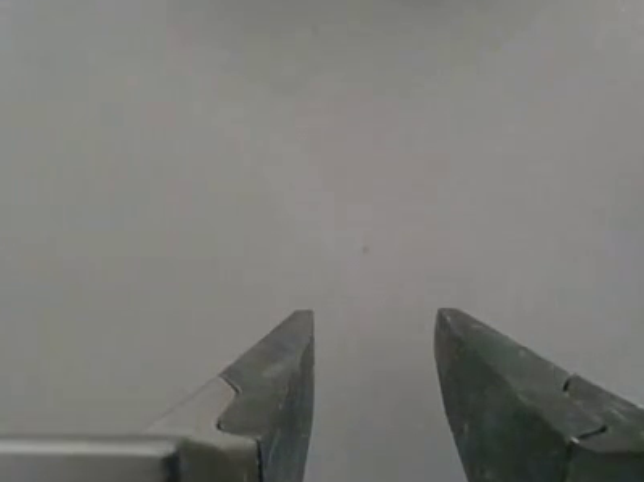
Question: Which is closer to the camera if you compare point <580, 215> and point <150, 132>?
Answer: point <580, 215>

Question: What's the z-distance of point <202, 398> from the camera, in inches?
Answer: 2.6 inches

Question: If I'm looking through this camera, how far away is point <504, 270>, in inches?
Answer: 8.4 inches

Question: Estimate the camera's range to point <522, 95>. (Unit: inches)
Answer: 9.2 inches

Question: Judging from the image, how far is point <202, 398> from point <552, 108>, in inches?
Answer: 8.5 inches

